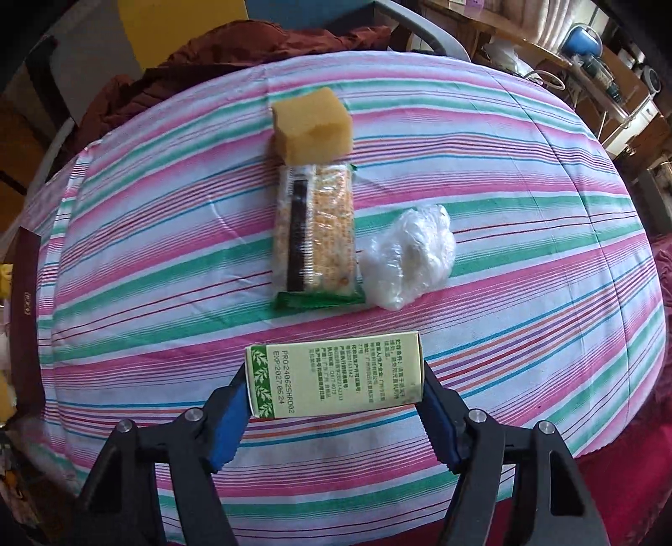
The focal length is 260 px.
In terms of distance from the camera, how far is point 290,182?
0.167 metres

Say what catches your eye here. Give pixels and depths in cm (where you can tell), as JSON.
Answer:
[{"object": "snack bar packet", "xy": [313, 235], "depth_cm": 15.8}, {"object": "pale green carton", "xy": [336, 378], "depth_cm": 9.7}, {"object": "crumpled clear plastic bag", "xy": [410, 263]}]

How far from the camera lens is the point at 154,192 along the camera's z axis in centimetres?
19.9

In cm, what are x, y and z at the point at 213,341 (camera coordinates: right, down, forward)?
(-8.2, 3.2, 16.0)

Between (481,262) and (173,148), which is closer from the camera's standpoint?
(481,262)

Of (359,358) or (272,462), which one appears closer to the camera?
(359,358)

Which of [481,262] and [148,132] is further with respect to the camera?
[148,132]

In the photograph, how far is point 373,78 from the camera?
225 millimetres

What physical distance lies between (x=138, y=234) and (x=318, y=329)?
193 mm

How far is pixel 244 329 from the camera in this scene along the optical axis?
0.530ft

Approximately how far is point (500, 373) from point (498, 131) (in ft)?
0.828

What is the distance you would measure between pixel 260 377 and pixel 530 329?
0.183 m

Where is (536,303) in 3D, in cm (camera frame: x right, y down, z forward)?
(15.7, 0.7, 15.5)

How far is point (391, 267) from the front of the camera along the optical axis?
0.139 meters

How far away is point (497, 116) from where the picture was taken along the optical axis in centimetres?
20.8

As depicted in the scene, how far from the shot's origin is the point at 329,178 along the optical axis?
170 mm

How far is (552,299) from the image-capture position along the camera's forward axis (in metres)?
0.155

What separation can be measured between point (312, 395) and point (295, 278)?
7.7cm
